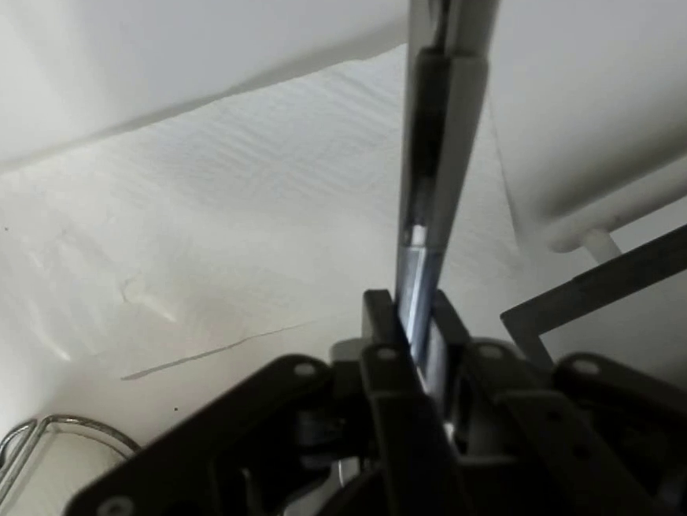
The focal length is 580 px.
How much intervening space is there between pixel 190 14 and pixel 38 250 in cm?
17.7

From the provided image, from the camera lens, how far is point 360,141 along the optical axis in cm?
32.0

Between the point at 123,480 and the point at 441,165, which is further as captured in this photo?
the point at 441,165

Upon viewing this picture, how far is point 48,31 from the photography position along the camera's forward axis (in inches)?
11.50

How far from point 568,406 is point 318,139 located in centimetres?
24.0

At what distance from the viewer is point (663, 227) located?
30.9 cm

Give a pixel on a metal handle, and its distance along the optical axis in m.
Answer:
(456,135), 0.122 m

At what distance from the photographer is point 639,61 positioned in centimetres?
30.5

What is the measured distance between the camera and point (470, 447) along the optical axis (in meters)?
0.127

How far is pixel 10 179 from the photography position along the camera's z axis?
1.082 feet

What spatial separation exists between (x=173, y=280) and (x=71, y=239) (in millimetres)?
68

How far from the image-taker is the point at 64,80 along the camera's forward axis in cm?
30.4

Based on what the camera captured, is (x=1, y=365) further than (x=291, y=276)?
Yes

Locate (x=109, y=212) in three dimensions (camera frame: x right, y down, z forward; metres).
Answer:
(-0.141, -0.028, 0.340)

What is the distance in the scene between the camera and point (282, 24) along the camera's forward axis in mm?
293

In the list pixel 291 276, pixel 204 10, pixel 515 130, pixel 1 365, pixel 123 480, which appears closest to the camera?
pixel 123 480

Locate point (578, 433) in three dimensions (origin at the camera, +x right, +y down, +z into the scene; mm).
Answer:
(38, 29, 96)

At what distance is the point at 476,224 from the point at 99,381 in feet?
0.918
